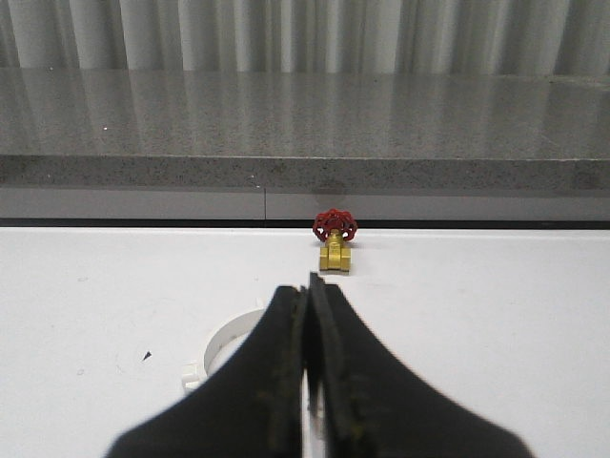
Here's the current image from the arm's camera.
Seen from the camera, pixel (211, 387) lies at a depth of 7.4 centimeters.
The actual distance between pixel (192, 375) and pixel (472, 248) is close to 35.0 centimeters.
From the viewpoint of this photo, pixel (530, 323) is 42.8 centimeters away.
From the look of it, pixel (472, 248) is 55.2 centimeters from the camera.
Pixel (179, 181) is at a depth of 57.5 centimeters.
Pixel (177, 260) has a depth from the camera of 52.9 centimeters.
Measured in 3D, the distance from pixel (177, 260) to pixel (367, 322) is 22.8 centimeters.
The distance from the camera to pixel (192, 375) is 36.6 centimeters.
